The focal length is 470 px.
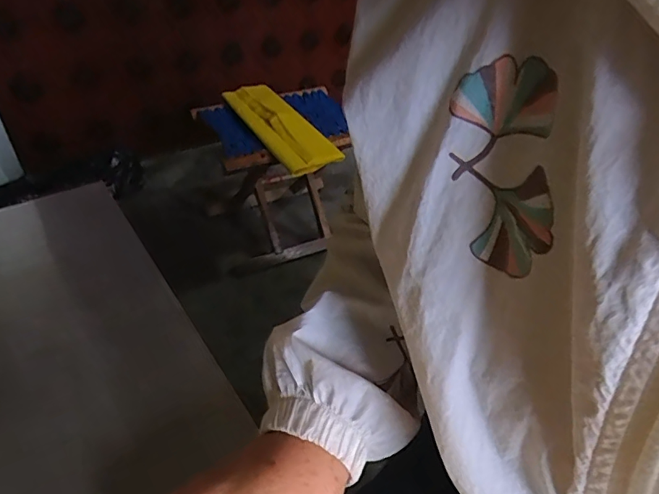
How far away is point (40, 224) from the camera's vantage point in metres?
0.44

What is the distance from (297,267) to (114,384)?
709 millimetres

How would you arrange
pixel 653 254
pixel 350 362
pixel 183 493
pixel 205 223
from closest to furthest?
pixel 653 254 → pixel 183 493 → pixel 350 362 → pixel 205 223

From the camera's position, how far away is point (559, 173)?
0.513 feet

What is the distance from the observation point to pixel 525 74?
16.7cm

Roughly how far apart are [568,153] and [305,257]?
2.988 ft

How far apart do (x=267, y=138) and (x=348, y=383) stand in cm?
68.3

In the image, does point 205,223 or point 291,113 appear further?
point 205,223

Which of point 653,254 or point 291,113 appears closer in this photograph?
point 653,254

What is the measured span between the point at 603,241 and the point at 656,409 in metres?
0.05

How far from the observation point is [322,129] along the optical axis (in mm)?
945

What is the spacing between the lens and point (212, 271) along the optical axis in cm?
100.5

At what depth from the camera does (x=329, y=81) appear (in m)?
1.37

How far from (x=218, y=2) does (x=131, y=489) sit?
3.202 feet

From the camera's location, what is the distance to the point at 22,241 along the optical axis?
1.416 feet

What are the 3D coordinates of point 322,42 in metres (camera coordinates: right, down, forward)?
(-0.019, -0.560, 1.289)

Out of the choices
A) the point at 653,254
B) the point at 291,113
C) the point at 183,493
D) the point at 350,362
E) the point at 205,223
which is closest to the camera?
the point at 653,254

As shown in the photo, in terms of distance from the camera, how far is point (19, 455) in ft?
0.95

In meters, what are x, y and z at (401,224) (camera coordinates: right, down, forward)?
(0.032, -0.010, 0.208)

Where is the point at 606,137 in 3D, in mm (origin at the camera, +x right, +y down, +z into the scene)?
(80, -32, 137)

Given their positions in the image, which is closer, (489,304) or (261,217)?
(489,304)

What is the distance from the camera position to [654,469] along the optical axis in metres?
0.14
